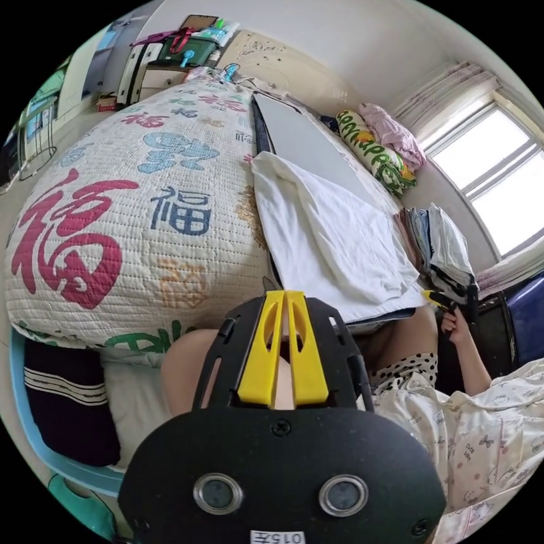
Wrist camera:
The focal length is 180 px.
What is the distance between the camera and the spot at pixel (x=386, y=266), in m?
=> 0.577 m
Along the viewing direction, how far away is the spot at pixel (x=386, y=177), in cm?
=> 172.8 cm
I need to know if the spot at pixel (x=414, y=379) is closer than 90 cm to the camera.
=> Yes
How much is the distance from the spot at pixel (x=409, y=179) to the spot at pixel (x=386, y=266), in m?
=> 2.162 m
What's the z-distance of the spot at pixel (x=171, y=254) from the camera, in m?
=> 0.270 m
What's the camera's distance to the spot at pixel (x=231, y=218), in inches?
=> 13.8 in
